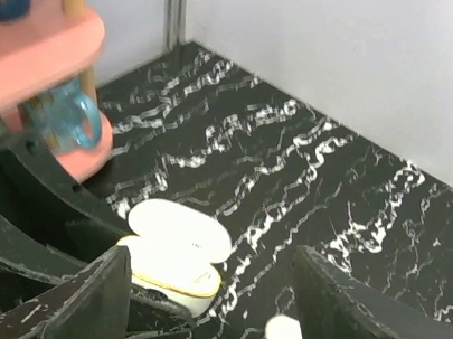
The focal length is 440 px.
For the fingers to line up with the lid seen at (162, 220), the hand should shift one inch to the left.
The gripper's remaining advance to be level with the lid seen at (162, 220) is two inches.
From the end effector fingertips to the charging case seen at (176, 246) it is three inches.
